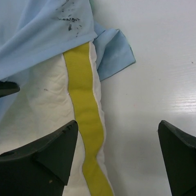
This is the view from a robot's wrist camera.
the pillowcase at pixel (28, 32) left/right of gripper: Left.
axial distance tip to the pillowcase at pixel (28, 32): 6.3 centimetres.
